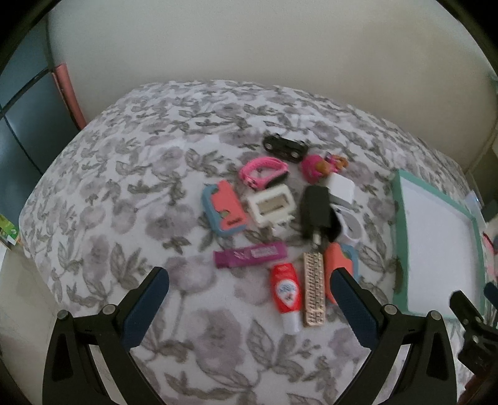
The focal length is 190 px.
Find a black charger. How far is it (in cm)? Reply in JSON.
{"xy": [317, 212], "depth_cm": 20.1}
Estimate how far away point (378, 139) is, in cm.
34.0
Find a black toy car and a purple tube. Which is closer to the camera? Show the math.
Black toy car: at (285, 146), depth ≈ 28.1 cm
Purple tube: at (251, 255), depth ≈ 20.5 cm
Comparison: 20.5 < 28.1
Closer to the camera: purple tube
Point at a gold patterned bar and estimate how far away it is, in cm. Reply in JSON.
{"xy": [314, 288], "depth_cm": 18.1}
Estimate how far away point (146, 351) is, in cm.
15.2
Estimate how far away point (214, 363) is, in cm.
15.2
